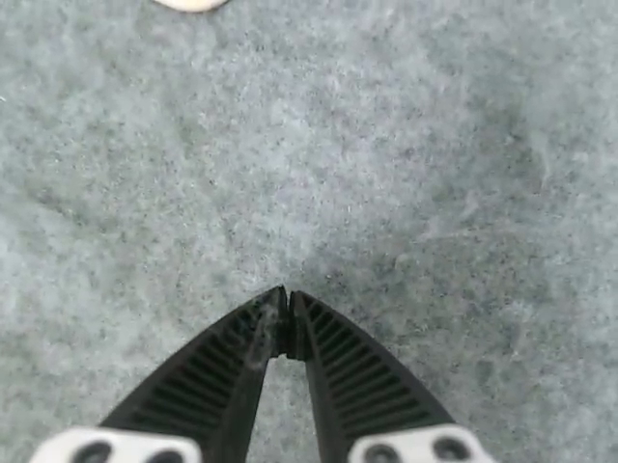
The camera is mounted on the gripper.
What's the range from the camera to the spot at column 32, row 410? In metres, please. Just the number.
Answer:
0.137
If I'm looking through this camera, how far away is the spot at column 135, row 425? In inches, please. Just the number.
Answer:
3.1
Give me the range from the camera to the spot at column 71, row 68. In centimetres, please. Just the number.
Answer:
14.7
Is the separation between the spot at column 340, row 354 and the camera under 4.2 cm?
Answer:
No.
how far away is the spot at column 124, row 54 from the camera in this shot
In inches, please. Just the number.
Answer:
5.9
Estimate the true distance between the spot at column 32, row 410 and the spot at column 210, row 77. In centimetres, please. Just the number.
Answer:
12.3
